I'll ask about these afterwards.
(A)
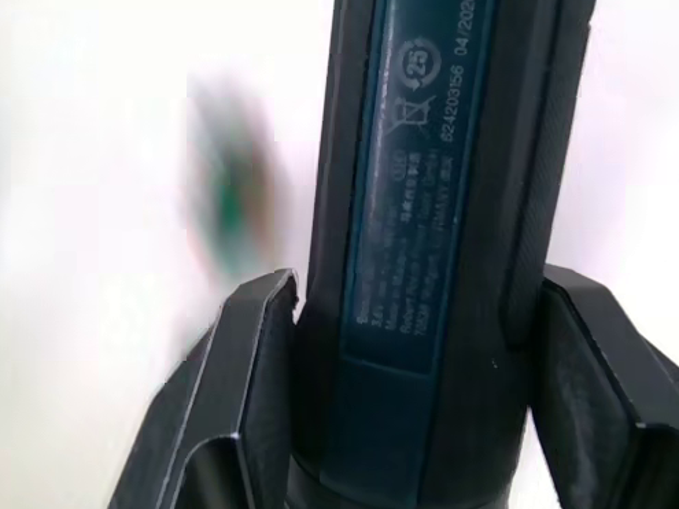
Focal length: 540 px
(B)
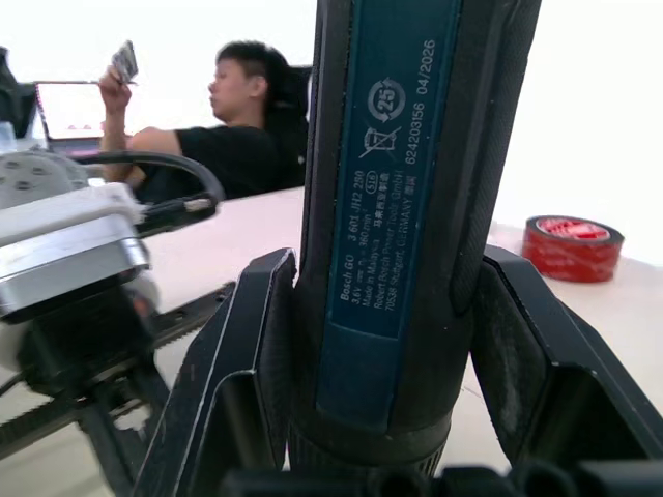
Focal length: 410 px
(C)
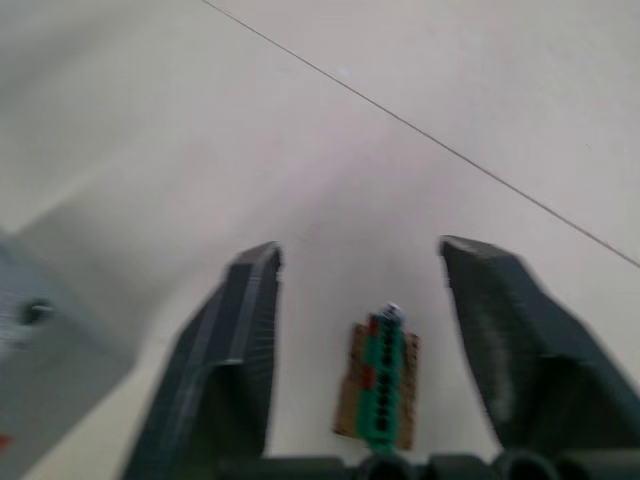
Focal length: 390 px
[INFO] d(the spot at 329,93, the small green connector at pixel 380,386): 18 cm.
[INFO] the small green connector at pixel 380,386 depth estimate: 14 cm.
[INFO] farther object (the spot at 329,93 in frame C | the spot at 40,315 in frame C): The spot at 329,93 in frame C.
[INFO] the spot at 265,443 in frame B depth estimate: 6 cm.
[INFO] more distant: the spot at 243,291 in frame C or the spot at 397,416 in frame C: The spot at 397,416 in frame C.
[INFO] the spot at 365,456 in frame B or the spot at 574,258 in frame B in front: The spot at 365,456 in frame B.
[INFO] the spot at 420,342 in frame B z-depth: 7 cm.
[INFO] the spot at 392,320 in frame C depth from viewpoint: 16 cm.
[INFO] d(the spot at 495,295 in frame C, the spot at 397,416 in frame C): 8 cm.
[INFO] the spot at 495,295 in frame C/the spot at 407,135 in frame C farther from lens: The spot at 407,135 in frame C.
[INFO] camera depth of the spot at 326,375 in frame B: 8 cm.
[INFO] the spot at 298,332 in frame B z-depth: 8 cm.
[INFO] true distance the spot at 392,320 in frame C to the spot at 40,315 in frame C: 12 cm.
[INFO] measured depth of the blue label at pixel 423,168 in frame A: 7 cm.
